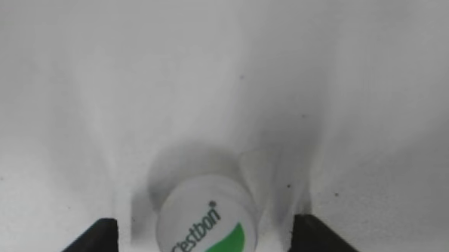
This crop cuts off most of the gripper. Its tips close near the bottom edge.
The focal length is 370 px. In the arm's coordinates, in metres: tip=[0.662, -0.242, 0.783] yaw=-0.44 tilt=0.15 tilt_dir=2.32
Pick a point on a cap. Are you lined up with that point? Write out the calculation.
Cap: pixel (205, 233)
Going straight down, the gripper lands at: (206, 244)
Gap right in the image ≈ 0.001 m
Gap up in the image ≈ 0.010 m
Image right, in the arm's axes = (cos(yaw), sin(yaw)) = (cos(-0.44), sin(-0.44)) = (0.905, -0.426)
Image up, in the arm's axes = (-sin(yaw), cos(yaw)) = (0.426, 0.905)
Move = gap right · image right + gap up · image up = 0.001 · (0.905, -0.426) + 0.010 · (0.426, 0.905) = (0.005, 0.009) m
Target = tip + move = (0.662, -0.242) + (0.005, 0.009) = (0.667, -0.233) m
Distance to move = √(0.005² + 0.009²) = 0.010 m
Lined up (within 0.02 m)? 0.010 < 0.02, so yes
